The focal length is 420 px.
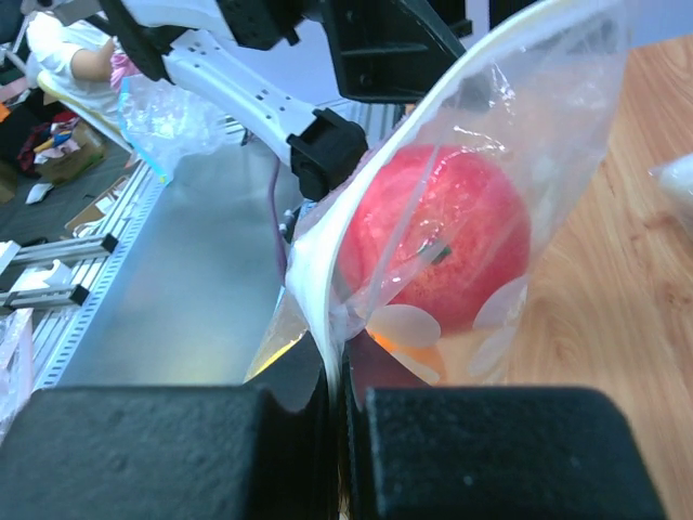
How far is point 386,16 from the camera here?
0.19 meters

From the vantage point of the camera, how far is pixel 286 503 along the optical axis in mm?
51

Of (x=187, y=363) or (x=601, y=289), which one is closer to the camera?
(x=601, y=289)

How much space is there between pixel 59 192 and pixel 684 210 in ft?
11.70

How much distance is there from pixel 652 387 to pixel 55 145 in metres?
3.67

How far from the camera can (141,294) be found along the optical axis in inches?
25.61

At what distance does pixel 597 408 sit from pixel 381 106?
2.448 feet

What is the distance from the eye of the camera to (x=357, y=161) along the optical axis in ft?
1.59

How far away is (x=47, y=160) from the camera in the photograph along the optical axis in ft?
9.81

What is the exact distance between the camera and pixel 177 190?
2.656ft

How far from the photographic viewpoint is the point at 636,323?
0.37 m

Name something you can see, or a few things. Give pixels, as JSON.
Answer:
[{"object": "red fruit", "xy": [445, 238]}]

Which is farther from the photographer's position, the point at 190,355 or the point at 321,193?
the point at 190,355

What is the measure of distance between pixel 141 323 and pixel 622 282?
60.2cm

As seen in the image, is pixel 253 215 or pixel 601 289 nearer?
pixel 601 289

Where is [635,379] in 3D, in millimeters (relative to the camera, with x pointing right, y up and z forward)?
(242, -100, 341)

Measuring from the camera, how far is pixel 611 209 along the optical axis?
0.45 metres

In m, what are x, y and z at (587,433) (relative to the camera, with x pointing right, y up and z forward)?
(0.018, -0.013, 0.031)
